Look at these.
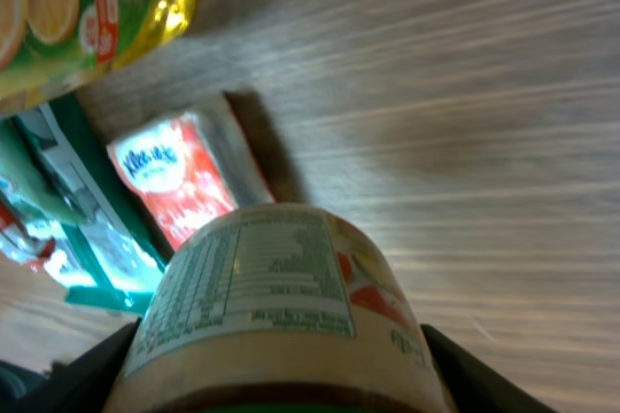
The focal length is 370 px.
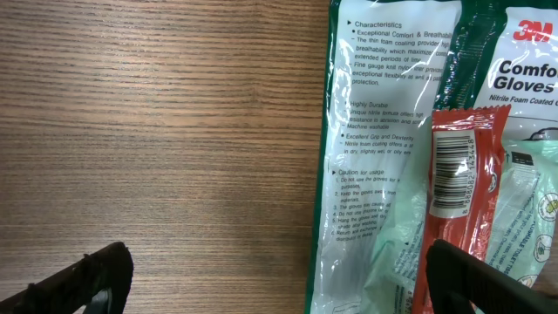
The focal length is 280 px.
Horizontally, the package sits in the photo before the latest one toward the left.
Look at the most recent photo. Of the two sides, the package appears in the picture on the right.
